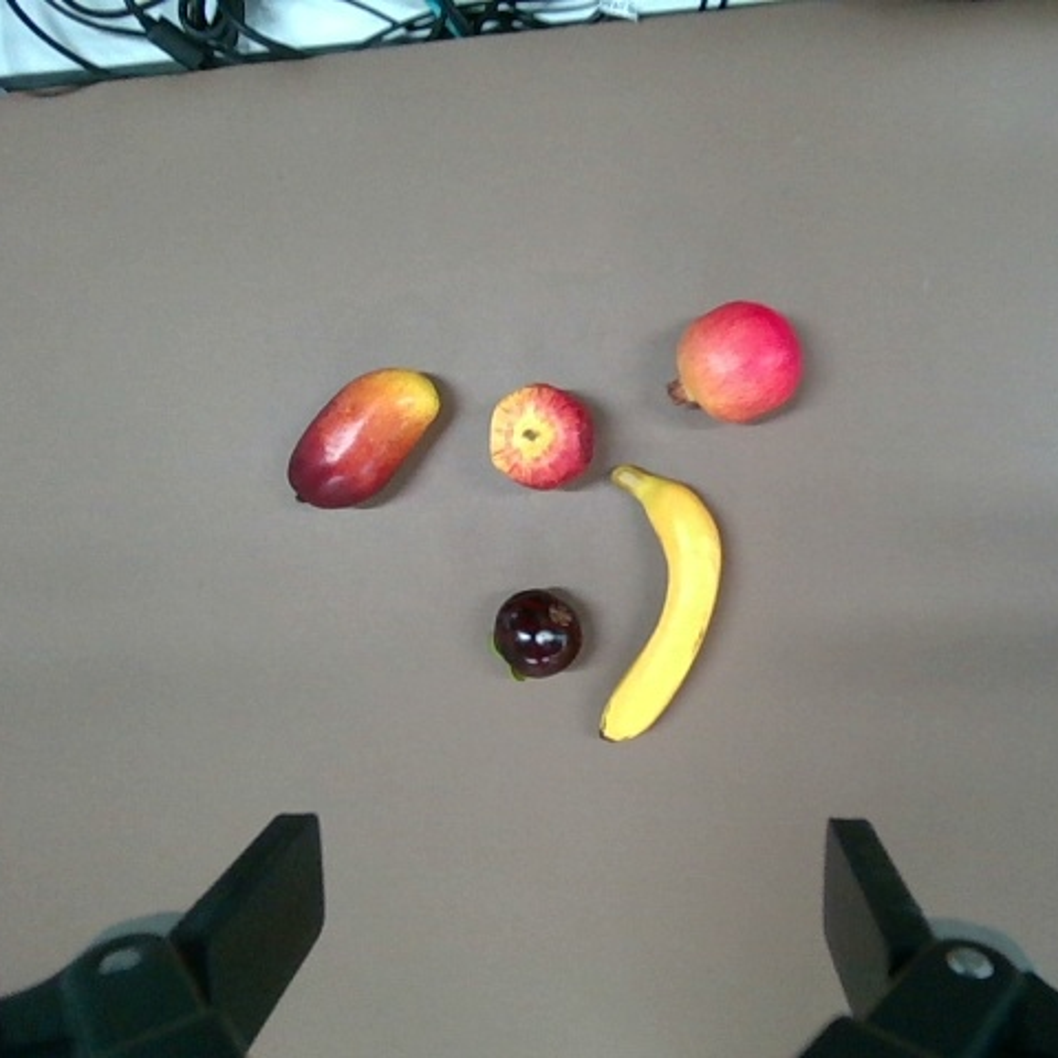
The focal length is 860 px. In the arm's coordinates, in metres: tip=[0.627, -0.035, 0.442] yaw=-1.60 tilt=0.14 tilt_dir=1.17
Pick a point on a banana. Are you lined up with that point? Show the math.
Banana: at (675, 602)
Going straight down, the gripper lands at: (693, 609)
Offset right in the picture ≈ -0.012 m
Offset up in the picture ≈ 0.005 m
Picture right, in the arm's axes = (cos(yaw), sin(yaw)) = (cos(-1.60), sin(-1.60)) = (-0.029, -1.000)
Picture up, in the arm's axes = (-sin(yaw), cos(yaw)) = (1.000, -0.029)
Move = offset right · picture right + offset up · picture up = -0.012 · (-0.029, -1.000) + 0.005 · (1.000, -0.029) = (0.005, 0.012) m
New position = tip + move = (0.627, -0.035) + (0.005, 0.012) = (0.632, -0.023) m
Distance to move = √(0.005² + 0.012²) = 0.013 m
Lined up (within 0.02 m)? 0.013 < 0.02, so yes
